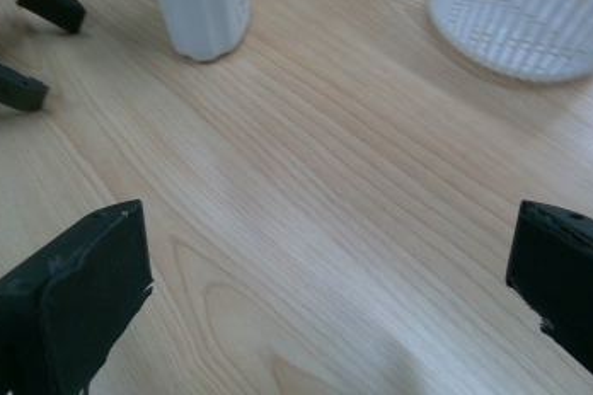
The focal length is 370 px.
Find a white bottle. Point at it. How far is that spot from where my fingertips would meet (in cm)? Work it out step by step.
Where the fingertips would meet: at (323, 212), depth ≈ 11.2 cm
White bottle: at (205, 11), depth ≈ 22.2 cm
Ahead = object depth - fingertip depth = 22.2 - 11.2 = 11.0 cm
Right of the fingertips ≈ -6.2 cm
Down from the fingertips ≈ -11.4 cm
Straight-line distance = sqrt(ahead^2 + right^2 + down^2) = sqrt(11.0^2 + (-6.2)^2 + (-11.4)^2) = 17.0 cm
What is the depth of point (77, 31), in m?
0.27
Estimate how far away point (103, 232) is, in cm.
6.9
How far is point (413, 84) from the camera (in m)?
0.23
